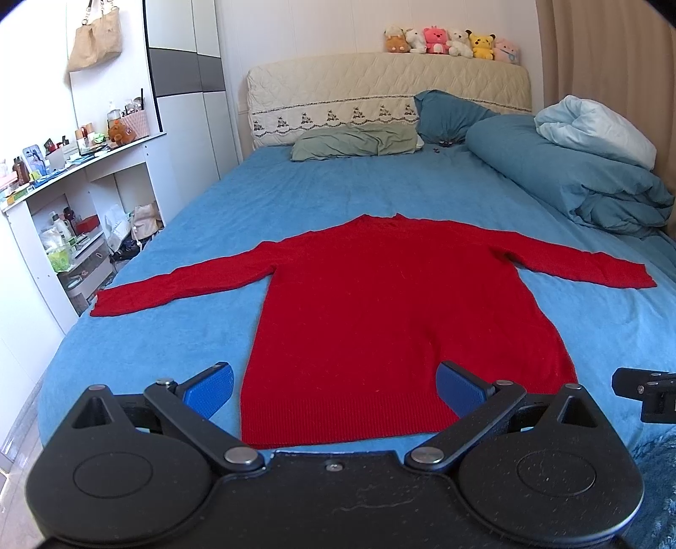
relative depth the headboard at (380, 93) wrt pixel (592, 363) - 123.3 cm
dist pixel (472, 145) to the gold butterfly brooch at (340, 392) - not in the image
bed (x, y) - (295, 198)
